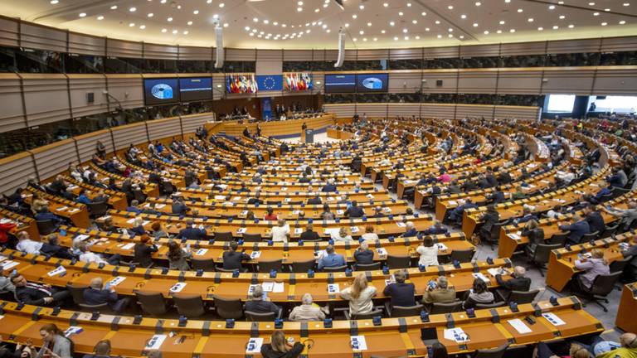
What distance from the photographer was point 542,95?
32719 mm

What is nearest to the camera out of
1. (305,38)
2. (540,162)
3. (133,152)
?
(540,162)

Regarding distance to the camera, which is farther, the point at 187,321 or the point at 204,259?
the point at 204,259

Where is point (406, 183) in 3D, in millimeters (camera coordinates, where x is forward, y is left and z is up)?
(15977, -3866, -200)

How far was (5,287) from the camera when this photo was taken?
716 centimetres

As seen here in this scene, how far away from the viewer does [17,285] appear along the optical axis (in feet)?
23.2

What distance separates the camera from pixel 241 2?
20062 mm

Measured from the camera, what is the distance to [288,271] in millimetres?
8992

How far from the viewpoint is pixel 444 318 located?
6074 mm

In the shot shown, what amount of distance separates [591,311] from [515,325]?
3361 mm

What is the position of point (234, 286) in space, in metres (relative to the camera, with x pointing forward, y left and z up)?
(7.53, 1.74, -2.22)

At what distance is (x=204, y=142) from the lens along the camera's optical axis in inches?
1060

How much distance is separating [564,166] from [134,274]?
58.3 ft

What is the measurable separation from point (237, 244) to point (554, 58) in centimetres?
3376

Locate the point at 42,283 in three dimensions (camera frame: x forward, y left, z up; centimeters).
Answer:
(778, 588, -224)

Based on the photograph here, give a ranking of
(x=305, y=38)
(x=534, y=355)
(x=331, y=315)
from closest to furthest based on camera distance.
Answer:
(x=534, y=355), (x=331, y=315), (x=305, y=38)

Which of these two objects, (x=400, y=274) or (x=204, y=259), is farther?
(x=204, y=259)

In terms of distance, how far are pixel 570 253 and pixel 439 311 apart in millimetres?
4518

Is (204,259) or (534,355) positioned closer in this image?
(534,355)

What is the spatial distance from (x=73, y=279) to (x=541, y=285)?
10.9 metres

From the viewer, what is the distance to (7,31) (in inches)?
592

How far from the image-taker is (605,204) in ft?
36.5

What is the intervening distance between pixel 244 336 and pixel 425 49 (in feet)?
124
